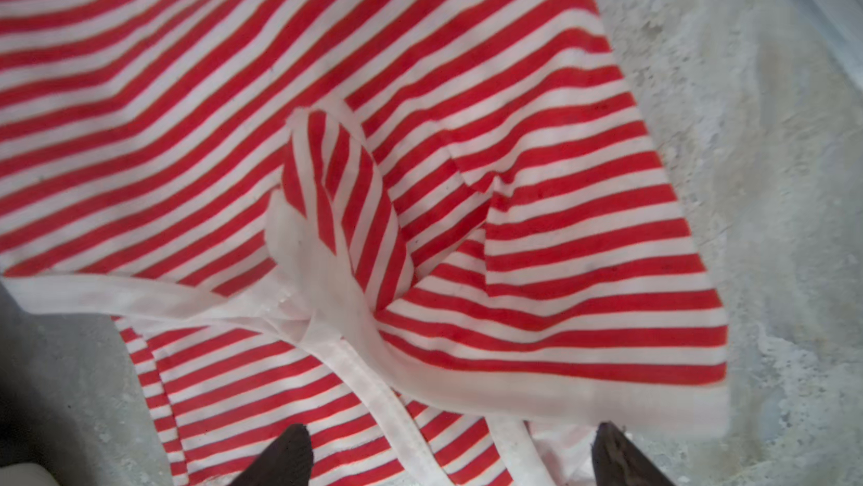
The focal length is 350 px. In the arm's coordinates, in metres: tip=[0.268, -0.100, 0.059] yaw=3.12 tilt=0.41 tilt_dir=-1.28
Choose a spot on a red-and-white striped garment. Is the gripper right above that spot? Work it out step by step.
Red-and-white striped garment: pixel (459, 184)
Spot straight below the gripper: (445, 413)
Error right in the image ~ 0.003 m
Error up in the image ~ 0.068 m
Image right, in the arm's axes = (cos(yaw), sin(yaw)) = (cos(3.12), sin(3.12)) = (-1.000, 0.022)
Image up, in the arm's axes = (-sin(yaw), cos(yaw)) = (-0.022, -1.000)
Move = error right * image right + error up * image up = 0.003 * (-1.000, 0.022) + 0.068 * (-0.022, -1.000) = (-0.004, -0.068) m
New position = tip + move = (0.268, -0.100) + (-0.004, -0.068) = (0.264, -0.168) m
Length of the move = sqrt((-0.004)**2 + (-0.068)**2) = 0.068 m
Lined up (within 0.02 m)? 0.068 >= 0.02, so no
